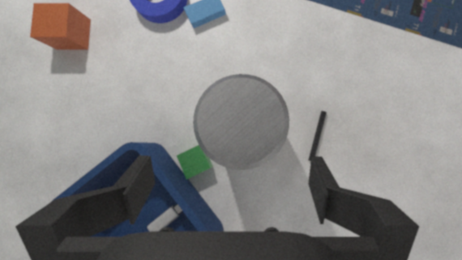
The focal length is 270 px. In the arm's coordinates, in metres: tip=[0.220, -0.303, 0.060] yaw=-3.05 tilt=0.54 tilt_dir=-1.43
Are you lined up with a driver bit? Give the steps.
Driver bit: at (318, 134)
Spot straight below the gripper: (239, 163)
Offset right in the picture ≈ 0.081 m
Offset up in the picture ≈ 0.026 m
Picture right, in the arm's axes = (cos(yaw), sin(yaw)) = (cos(-3.05), sin(-3.05)) = (-0.996, -0.091)
Picture up, in the arm's axes = (-sin(yaw), cos(yaw)) = (0.091, -0.996)
Move = offset right × picture right + offset up × picture up = 0.081 × (-0.996, -0.091) + 0.026 × (0.091, -0.996) = (-0.078, -0.033) m
Target = tip + move = (0.220, -0.303) + (-0.078, -0.033) = (0.142, -0.336) m
Length of the move = √((-0.078)² + (-0.033)²) = 0.085 m
Lined up (within 0.02 m)? 0.085 ≥ 0.02, so no
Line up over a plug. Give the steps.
Plug: at (164, 219)
Spot straight below the gripper: (239, 163)
Offset right in the picture ≈ -0.085 m
Offset up in the picture ≈ -0.065 m
Picture right, in the arm's axes = (cos(yaw), sin(yaw)) = (cos(-3.05), sin(-3.05)) = (-0.996, -0.091)
Picture up, in the arm's axes = (-sin(yaw), cos(yaw)) = (0.091, -0.996)
Move = offset right × picture right + offset up × picture up = -0.085 × (-0.996, -0.091) + (-0.065) × (0.091, -0.996) = (0.079, 0.072) m
Target = tip + move = (0.220, -0.303) + (0.079, 0.072) = (0.299, -0.231) m
Length of the move = √(0.079² + 0.072²) = 0.107 m
Lined up already (within 0.02 m)? 0.107 ≥ 0.02, so no
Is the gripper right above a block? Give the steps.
Block: at (194, 161)
Spot straight below the gripper: (239, 163)
Offset right in the picture ≈ -0.056 m
Offset up in the picture ≈ -0.005 m
Picture right, in the arm's axes = (cos(yaw), sin(yaw)) = (cos(-3.05), sin(-3.05)) = (-0.996, -0.091)
Picture up, in the arm's axes = (-sin(yaw), cos(yaw)) = (0.091, -0.996)
Move = offset right × picture right + offset up × picture up = -0.056 × (-0.996, -0.091) + (-0.005) × (0.091, -0.996) = (0.055, 0.010) m
Target = tip + move = (0.220, -0.303) + (0.055, 0.010) = (0.275, -0.293) m
Length of the move = √(0.055² + 0.010²) = 0.056 m
Lined up (within 0.02 m)? 0.056 ≥ 0.02, so no
